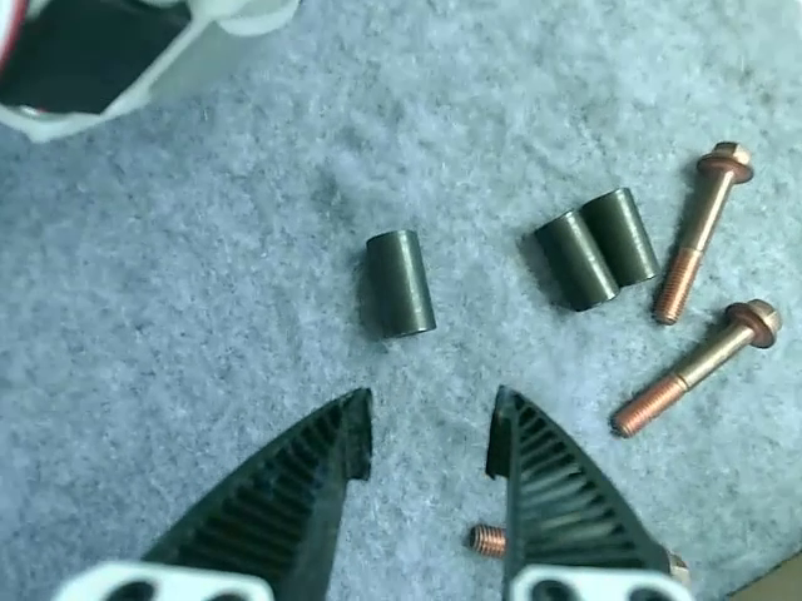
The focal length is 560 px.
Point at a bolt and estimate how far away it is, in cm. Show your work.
Pixel: (724, 168)
Endpoints: (656, 300), (737, 144)
Size in the image = √((737 - 656)² + (300 - 144)²) = 176 px
Physical size ≈ 6.7 cm
Distance = focal length × physical size / size in the image = 560 × 6.7 / 176 = 21.3 cm
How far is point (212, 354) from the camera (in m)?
0.183
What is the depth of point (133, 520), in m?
0.172
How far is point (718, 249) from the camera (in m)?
0.227
